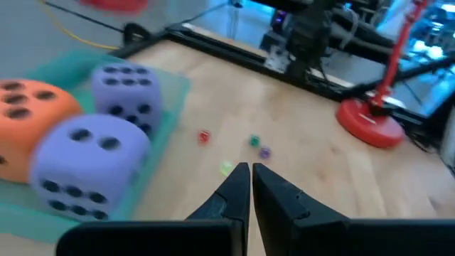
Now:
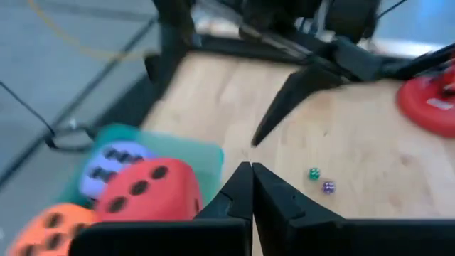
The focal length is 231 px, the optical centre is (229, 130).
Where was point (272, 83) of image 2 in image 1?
[235, 78]
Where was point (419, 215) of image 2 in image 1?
[338, 188]
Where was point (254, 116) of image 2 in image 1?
[213, 93]
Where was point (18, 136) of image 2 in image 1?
out of view
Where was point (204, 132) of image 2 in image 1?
hidden
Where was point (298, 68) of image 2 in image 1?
[260, 74]
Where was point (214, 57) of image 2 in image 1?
[190, 49]
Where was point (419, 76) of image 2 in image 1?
[355, 99]
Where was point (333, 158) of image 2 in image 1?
[275, 136]
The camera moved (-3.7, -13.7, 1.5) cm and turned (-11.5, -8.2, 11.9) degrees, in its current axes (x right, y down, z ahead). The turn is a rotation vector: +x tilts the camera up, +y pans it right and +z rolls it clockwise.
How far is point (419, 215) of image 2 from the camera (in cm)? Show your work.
Same point in image 1: (338, 188)
Lens distortion: small
With the camera's turn undone = (338, 188) rotated by (11.5, 8.2, -11.9) degrees = (384, 115)
Disparity in y = 115 − 215 = -100 px
Pixels from centre = 115 − 130 = -15 px
Depth = (focal length × move down − pixels from centre × move ahead) ÷ disparity = (231 × (-13.7) − (-15) × 1.5) ÷ (-100) = (-3164.7 − (-22.5)) ÷ (-100) = -3142.2 ÷ (-100) = 31.4 cm
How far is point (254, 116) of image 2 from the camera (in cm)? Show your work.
Same point in image 1: (213, 93)
Lens distortion: small
With the camera's turn undone = (213, 93) rotated by (11.5, 8.2, -11.9) degrees = (233, 44)
Disparity in y = 44 − 116 = -72 px
Pixels from centre = 44 − 130 = -86 px
Depth = (focal length × move down − pixels from centre × move ahead) ÷ disparity = (231 × (-13.7) − (-86) × 1.5) ÷ (-72) = (-3164.7 − (-129)) ÷ (-72) = -3035.7 ÷ (-72) = 42.2 cm
